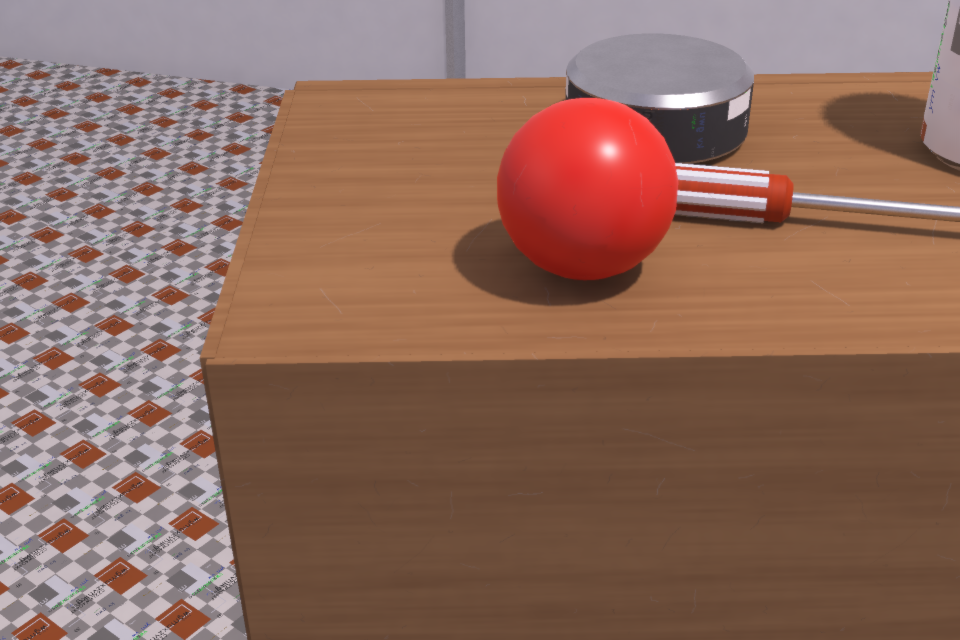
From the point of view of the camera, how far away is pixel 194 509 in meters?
2.449

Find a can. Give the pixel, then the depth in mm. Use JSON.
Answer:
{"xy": [671, 89], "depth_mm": 513}

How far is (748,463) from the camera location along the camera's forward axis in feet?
1.417

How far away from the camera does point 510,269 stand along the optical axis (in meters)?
0.456

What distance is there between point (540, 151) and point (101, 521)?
7.253 feet

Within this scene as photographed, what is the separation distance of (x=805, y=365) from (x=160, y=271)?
301.9 cm

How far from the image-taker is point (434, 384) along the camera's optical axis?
16.15 inches

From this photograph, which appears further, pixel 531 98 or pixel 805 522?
pixel 531 98

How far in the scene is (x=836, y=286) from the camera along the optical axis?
44.3 centimetres

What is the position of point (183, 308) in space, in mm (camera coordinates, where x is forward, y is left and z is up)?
(3097, 774, 30)

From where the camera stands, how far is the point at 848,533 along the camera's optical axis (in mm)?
451

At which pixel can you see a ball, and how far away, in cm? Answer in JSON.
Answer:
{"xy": [587, 188], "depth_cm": 40.5}

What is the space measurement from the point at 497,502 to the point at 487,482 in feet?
0.034

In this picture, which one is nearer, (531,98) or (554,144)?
(554,144)

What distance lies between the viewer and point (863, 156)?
536mm

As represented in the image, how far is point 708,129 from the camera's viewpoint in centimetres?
51.6

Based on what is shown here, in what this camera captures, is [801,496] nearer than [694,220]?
Yes

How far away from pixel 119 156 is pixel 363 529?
3.664 metres

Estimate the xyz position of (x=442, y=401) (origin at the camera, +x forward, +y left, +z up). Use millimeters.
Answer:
(414, 13, -28)
